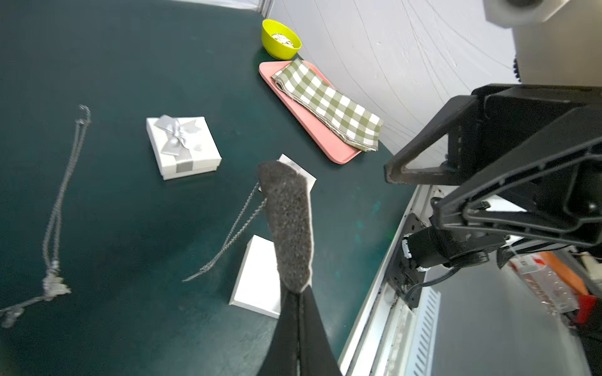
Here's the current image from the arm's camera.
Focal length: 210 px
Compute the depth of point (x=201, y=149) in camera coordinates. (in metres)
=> 0.288
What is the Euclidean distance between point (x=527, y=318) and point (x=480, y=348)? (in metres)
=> 0.245
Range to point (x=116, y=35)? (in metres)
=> 0.363
